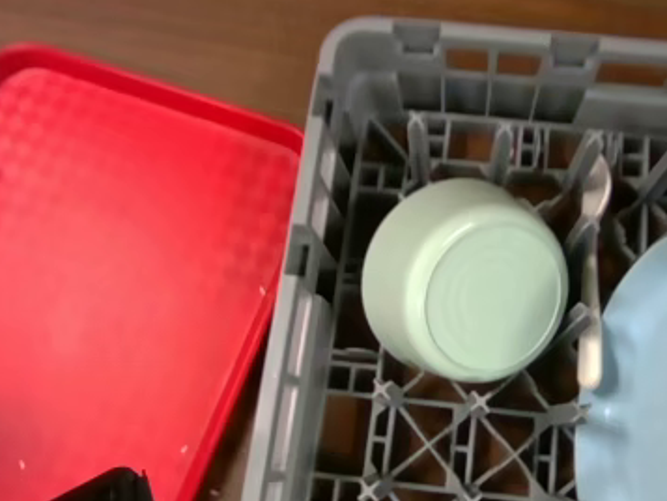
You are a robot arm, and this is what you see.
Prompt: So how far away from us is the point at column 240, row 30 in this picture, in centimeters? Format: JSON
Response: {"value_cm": 51.5}

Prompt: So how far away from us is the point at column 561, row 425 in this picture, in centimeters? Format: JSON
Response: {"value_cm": 34.7}

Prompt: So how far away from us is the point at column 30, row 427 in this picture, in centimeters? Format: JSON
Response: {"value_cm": 44.0}

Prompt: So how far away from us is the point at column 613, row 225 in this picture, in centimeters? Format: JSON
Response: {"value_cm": 39.3}

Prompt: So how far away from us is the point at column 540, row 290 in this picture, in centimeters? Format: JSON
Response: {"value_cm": 31.6}

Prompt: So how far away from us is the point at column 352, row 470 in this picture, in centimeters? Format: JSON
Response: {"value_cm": 38.8}

